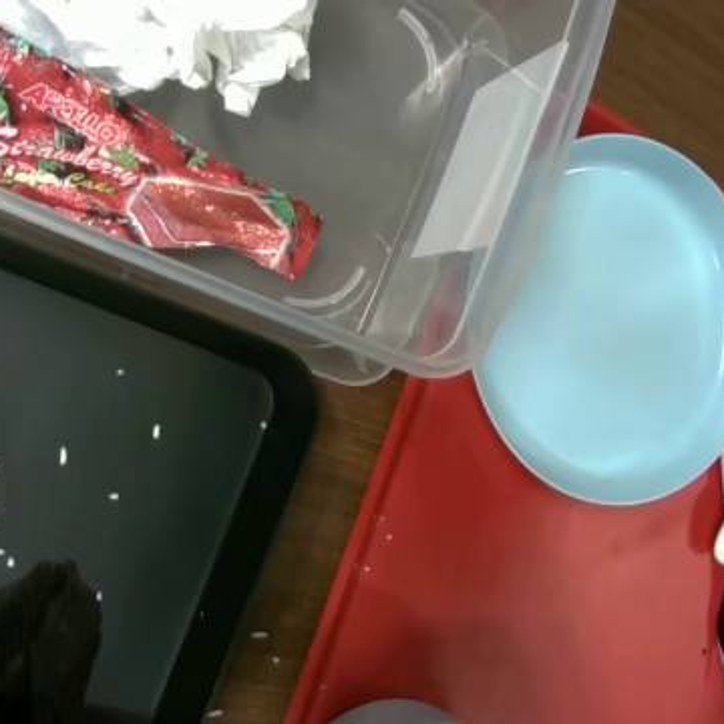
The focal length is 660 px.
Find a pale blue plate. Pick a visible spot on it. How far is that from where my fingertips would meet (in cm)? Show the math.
Where the fingertips would meet: pixel (402, 595), depth: about 9.5 cm
Pale blue plate: pixel (616, 375), depth: about 34.4 cm
Forward = object depth - fingertip depth = 34.4 - 9.5 = 24.9 cm
Right of the fingertips: about 11.0 cm
Down from the fingertips: about -2.8 cm
Straight-line distance = sqrt(forward^2 + right^2 + down^2) = sqrt(24.9^2 + 11.0^2 + (-2.8)^2) = 27.4 cm
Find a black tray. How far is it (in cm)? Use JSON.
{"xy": [57, 324], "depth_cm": 24.7}
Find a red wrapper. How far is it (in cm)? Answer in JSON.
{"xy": [43, 131], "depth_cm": 23.5}
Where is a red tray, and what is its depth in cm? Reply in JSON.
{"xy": [525, 600], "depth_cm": 32.8}
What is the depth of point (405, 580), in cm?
30.3
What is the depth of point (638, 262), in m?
0.348
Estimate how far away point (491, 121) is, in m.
0.257
